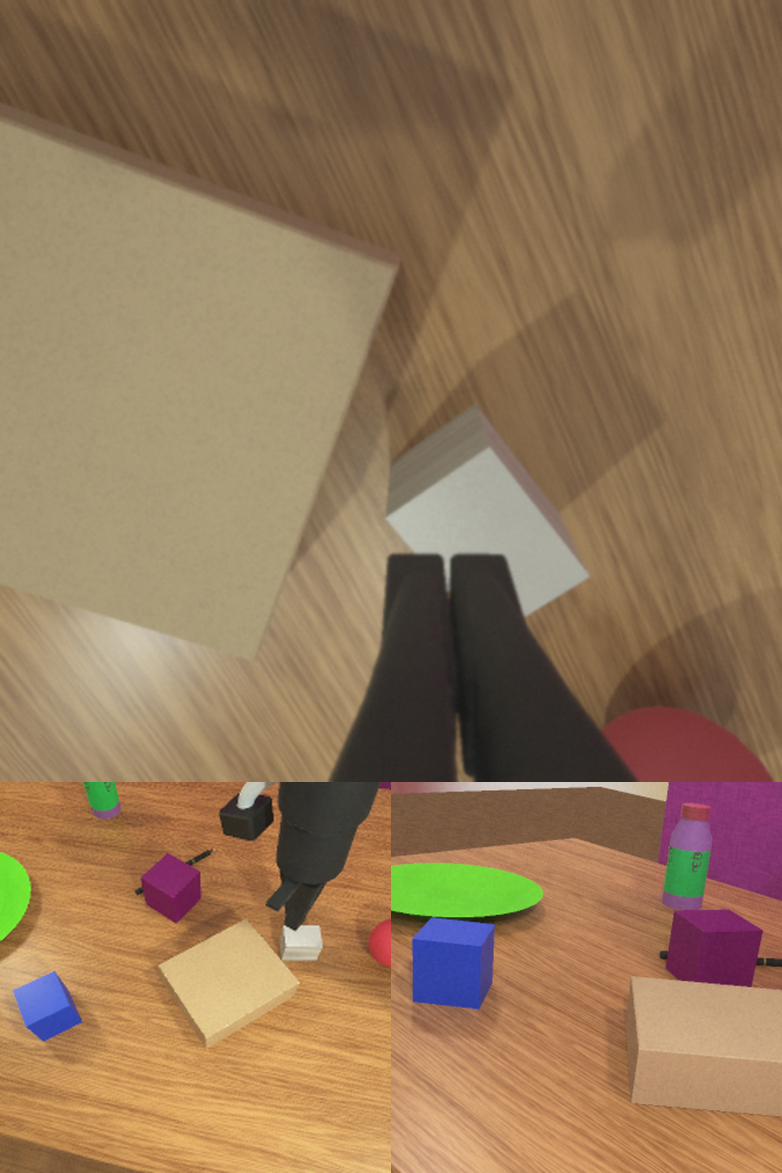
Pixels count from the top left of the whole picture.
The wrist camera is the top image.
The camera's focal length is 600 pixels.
Taking depth into account, the block located at [481, 509] and the box located at [107, 369] are 86 mm apart.
Relative to the camera, the box located at [107, 369] sits at a depth of 127 mm.
Looking through the camera, the block located at [481, 509] is about 139 mm away.
Measured point to point, the surface at [160, 318] and the surface at [735, 589] are 176 mm apart.
From the lens, the surface at [30, 97] is about 146 mm away.
The camera sees the surface at [446, 88] at a depth of 142 mm.
Measured from the camera, the surface at [733, 46] is 137 mm away.
